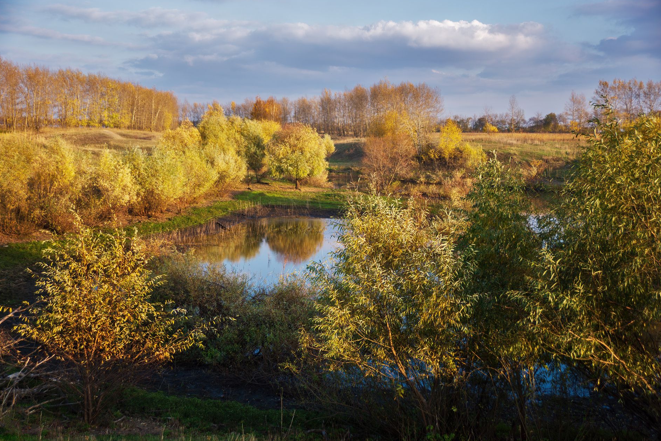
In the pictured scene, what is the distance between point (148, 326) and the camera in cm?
1039

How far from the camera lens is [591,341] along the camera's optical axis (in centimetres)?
740

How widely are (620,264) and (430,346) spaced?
3542mm

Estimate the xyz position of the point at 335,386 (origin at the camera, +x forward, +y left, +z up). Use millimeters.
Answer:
(9948, -122, -3736)

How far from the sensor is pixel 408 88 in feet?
254

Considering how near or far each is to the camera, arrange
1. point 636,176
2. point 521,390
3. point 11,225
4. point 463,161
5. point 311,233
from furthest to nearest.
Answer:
point 463,161 → point 311,233 → point 11,225 → point 521,390 → point 636,176

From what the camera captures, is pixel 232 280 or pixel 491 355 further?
pixel 232 280

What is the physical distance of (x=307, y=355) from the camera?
11.3 metres

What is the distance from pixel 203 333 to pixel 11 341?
4.65 metres

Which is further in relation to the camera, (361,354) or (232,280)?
(232,280)

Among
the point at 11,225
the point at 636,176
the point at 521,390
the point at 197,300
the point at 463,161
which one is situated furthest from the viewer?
the point at 463,161

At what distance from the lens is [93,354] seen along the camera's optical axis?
8.99m

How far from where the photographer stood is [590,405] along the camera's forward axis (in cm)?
860

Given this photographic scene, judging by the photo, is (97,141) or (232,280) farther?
(97,141)

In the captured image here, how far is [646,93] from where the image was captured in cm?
5364

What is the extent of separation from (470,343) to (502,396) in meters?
1.37

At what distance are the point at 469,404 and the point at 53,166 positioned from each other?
23845 mm

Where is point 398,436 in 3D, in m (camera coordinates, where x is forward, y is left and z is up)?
(8.95, -1.38, -4.37)

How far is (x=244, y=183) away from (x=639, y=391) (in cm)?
4476

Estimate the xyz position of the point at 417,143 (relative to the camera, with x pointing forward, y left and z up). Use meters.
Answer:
(58.37, -11.58, 10.20)

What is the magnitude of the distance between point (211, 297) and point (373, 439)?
300 inches

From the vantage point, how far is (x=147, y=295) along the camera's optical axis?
11.3 meters

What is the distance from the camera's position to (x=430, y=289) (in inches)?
323
